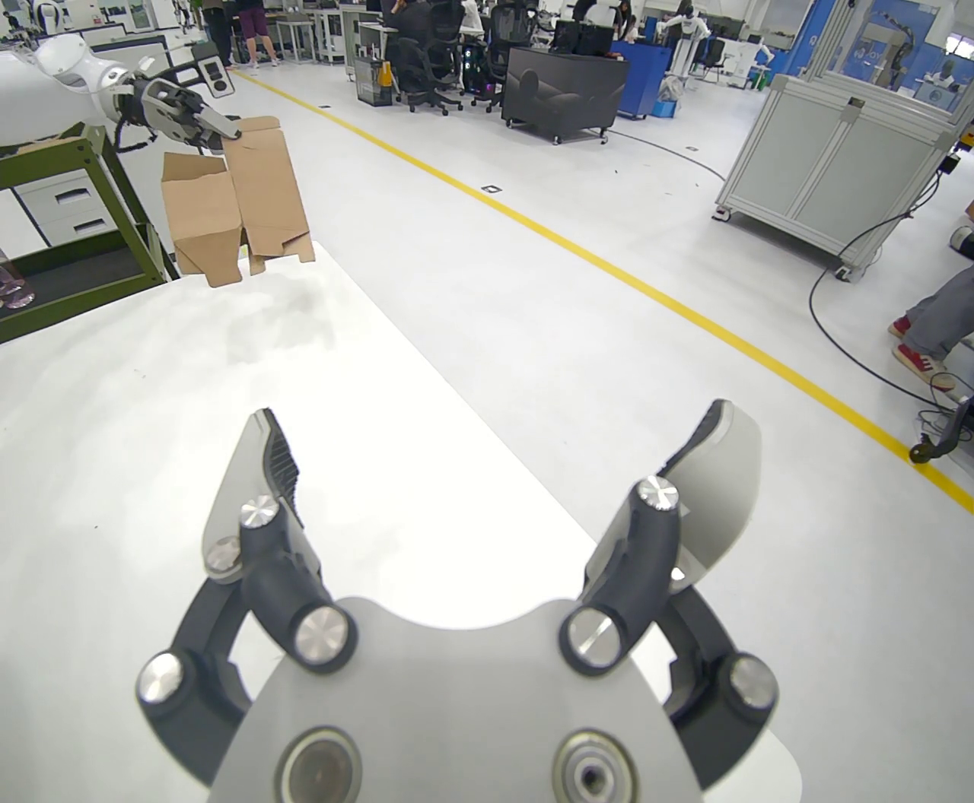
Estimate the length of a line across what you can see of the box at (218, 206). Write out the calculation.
True size ~ 16.4 cm
Opposite edges: (168, 220), (296, 185)
Apparent size = sqrt((296 - 168)**2 + (220 - 185)**2) = 133 px
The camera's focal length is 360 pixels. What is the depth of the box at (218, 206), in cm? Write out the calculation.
Depth = focal length * true size / apparent size = 360 * 16.4 / 133 = 44.4 cm
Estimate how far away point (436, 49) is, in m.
2.79
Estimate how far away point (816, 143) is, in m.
1.99
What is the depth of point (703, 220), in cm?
252.7
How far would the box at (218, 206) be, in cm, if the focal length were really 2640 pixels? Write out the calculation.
Depth = focal length * true size / apparent size = 2640 * 16.4 / 133 = 325.5 cm
